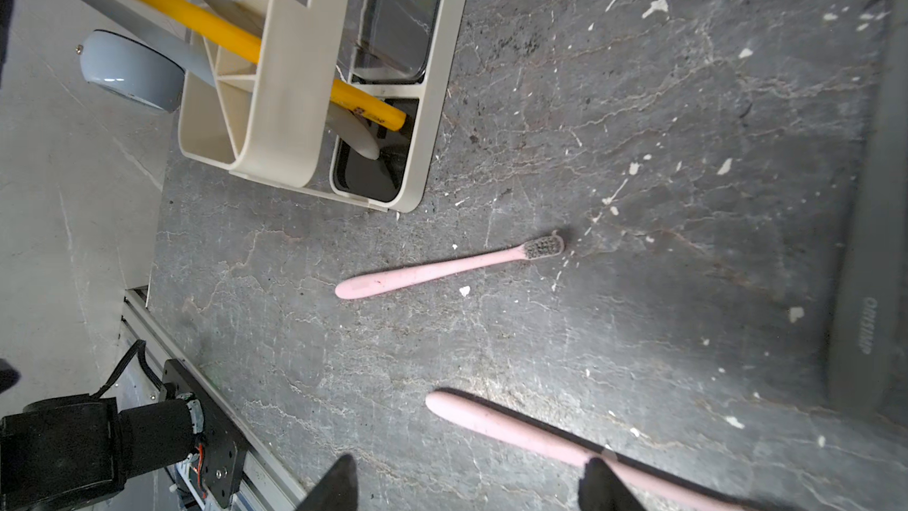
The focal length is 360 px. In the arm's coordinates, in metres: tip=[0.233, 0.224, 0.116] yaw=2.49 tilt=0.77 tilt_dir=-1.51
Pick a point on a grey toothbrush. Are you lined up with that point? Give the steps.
Grey toothbrush: at (871, 268)
Spot straight below the gripper: (588, 390)
Gap right in the image: about 0.104 m
Gap up in the image: about 0.054 m
Image right, in the arm's axes = (cos(yaw), sin(yaw)) = (cos(2.49), sin(2.49)) = (-0.795, 0.606)
Image up, in the arm's axes = (-sin(yaw), cos(yaw)) = (-0.606, -0.795)
Move = gap right * image right + gap up * image up = 0.104 * (-0.795, 0.606) + 0.054 * (-0.606, -0.795) = (-0.115, 0.020) m
Goal = tip + move = (0.233, 0.224) + (-0.115, 0.020) = (0.118, 0.244) m
Length of the move = sqrt((-0.115)^2 + 0.020^2) = 0.117 m
Lined up (within 0.02 m)? 0.117 >= 0.02, so no
